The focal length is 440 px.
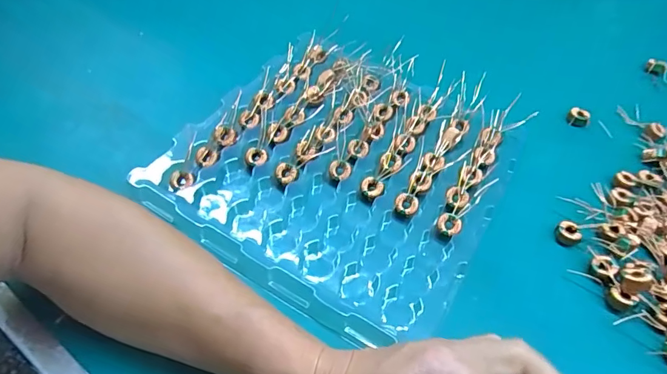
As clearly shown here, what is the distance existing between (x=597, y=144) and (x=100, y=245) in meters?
0.486

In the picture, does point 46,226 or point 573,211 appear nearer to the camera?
point 46,226

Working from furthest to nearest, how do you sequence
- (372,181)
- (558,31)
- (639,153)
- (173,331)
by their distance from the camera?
(558,31) > (639,153) > (372,181) > (173,331)

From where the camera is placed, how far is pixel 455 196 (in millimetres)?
412

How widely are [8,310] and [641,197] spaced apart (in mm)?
548

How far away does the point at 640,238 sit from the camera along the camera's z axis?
39.1 cm

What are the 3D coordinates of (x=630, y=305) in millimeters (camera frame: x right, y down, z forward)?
(241, 96, 356)

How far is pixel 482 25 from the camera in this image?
1103mm

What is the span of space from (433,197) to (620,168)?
0.212 m

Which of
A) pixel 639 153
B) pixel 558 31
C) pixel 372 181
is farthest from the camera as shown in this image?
pixel 558 31

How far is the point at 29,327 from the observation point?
314mm

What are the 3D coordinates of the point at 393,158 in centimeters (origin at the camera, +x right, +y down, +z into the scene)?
(5.8, -2.8, 42.9)

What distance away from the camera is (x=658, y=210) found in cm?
40.7

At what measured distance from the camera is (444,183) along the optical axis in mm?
420

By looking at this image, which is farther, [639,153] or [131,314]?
[639,153]

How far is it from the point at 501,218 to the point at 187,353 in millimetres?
291

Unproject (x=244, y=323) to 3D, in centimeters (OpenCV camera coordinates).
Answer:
(-5.6, 8.6, 27.7)

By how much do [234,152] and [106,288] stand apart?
0.579 feet

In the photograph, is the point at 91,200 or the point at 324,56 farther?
the point at 324,56

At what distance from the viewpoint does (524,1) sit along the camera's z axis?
3.363 ft

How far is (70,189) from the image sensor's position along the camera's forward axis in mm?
300

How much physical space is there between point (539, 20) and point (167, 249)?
1.031m

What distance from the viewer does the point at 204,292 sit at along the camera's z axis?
0.936 feet
